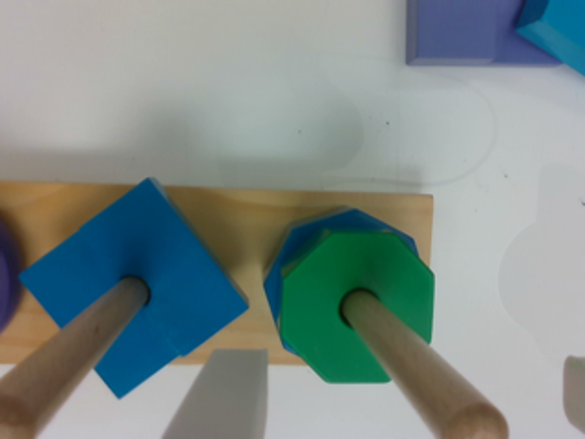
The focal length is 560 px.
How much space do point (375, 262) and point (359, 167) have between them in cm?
9.9

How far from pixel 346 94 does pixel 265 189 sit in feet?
0.210

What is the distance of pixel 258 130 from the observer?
0.287 m

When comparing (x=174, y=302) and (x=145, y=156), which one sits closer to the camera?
(x=174, y=302)

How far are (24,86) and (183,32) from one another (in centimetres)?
8.2

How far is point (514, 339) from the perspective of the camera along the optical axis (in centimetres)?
30.4

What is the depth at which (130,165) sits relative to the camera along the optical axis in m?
0.284

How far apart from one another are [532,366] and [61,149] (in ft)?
0.891

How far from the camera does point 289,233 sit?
25.0 cm

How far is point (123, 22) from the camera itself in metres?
0.279

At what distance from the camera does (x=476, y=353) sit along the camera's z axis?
303mm

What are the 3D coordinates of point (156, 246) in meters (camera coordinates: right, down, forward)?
(-0.056, 0.011, 0.231)

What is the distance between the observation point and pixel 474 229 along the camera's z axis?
298mm

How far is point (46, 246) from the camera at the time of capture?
264 mm

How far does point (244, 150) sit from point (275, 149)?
0.016 metres

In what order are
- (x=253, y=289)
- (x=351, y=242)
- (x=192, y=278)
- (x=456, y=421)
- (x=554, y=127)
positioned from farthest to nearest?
(x=554, y=127)
(x=253, y=289)
(x=192, y=278)
(x=351, y=242)
(x=456, y=421)

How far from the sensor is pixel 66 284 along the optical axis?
234 millimetres

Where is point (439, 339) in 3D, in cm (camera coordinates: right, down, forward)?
(7.8, 6.5, 30.1)

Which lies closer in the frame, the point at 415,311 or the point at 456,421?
the point at 456,421

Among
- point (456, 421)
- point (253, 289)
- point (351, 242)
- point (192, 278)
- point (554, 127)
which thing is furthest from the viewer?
point (554, 127)

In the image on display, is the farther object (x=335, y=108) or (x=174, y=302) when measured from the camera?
(x=335, y=108)

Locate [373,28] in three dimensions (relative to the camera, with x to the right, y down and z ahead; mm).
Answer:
(41, -97, 288)
